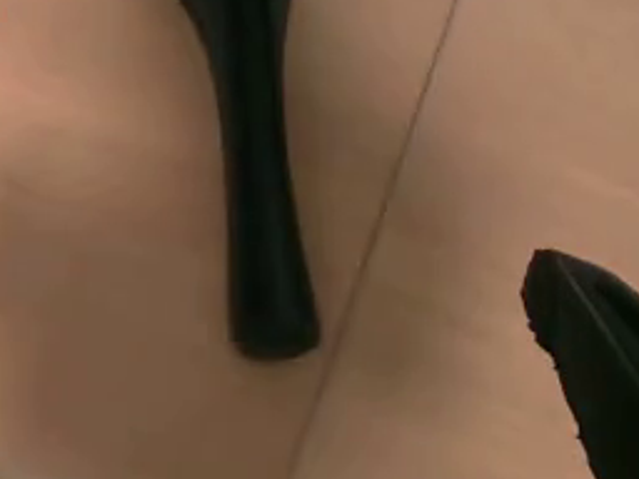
Estimate the camera's range to pixel x=86, y=417. I need it in millimetres. Reply in plain English.
Answer:
The range from the camera to pixel x=86, y=417 is 198 mm.
Estimate the camera's range to pixel x=228, y=81. I need it in millimetres. Reply in plain English.
Answer:
The range from the camera to pixel x=228, y=81 is 228 mm.
Estimate the camera's range to pixel x=343, y=245. I need it in millimetres. Reply in plain English.
Answer:
The range from the camera to pixel x=343, y=245 is 234 mm.
